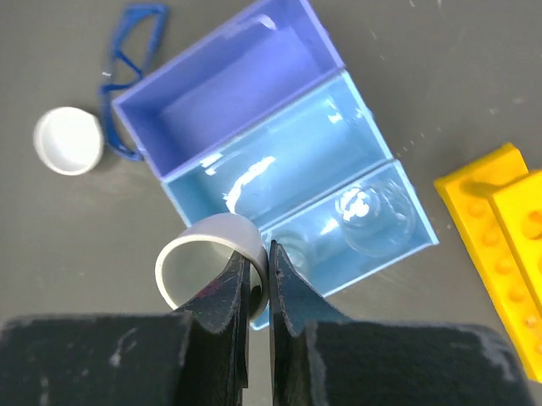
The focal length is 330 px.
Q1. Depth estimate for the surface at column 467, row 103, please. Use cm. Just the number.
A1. 31

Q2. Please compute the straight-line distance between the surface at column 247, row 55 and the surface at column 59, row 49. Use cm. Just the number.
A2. 19

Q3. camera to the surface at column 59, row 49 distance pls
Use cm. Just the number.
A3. 33

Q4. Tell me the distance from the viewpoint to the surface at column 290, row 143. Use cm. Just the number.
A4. 32

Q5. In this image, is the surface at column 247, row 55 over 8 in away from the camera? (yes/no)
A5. yes

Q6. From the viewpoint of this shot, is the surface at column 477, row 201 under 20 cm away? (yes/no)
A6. no

